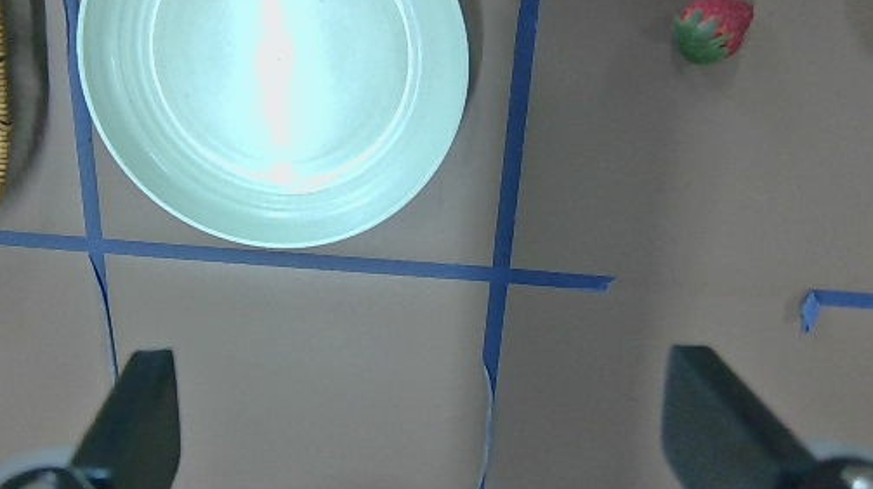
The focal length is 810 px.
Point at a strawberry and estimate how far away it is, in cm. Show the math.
Position in the image: (712, 28)
Opposite edges: (676, 29), (747, 29)
Apparent size = 747 − 676 = 71 px
Actual size ≈ 3.1 cm
Depth = focal length × actual size ÷ apparent size = 810 × 3.1 ÷ 71 = 35.4 cm
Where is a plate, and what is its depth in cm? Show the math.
Position in the image: (271, 33)
Opposite edges: (78, 52), (466, 52)
Apparent size = 466 − 78 = 388 px
Actual size ≈ 19.5 cm
Depth = focal length × actual size ÷ apparent size = 810 × 19.5 ÷ 388 = 40.7 cm
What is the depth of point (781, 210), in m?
0.43
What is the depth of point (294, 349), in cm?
49.3
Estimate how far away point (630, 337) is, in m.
0.47
